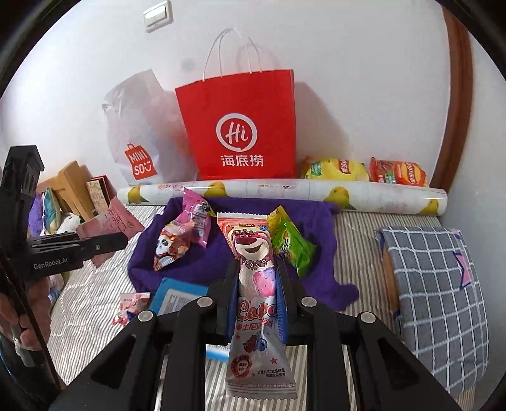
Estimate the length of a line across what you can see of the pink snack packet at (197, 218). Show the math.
True size ≈ 6.0 cm
Endpoints: (180, 213), (211, 222)
Apparent size = √((211 − 180)² + (222 − 213)²) = 32 px
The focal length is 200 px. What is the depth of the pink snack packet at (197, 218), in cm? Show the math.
Distance = focal length × true size / apparent size = 200 × 6.0 / 32 = 37.5 cm
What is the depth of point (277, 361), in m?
0.068
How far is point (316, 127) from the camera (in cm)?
43.3
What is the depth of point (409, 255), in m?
0.241
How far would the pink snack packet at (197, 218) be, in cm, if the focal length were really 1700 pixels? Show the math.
Distance = focal length × true size / apparent size = 1700 × 6.0 / 32 = 318.8 cm
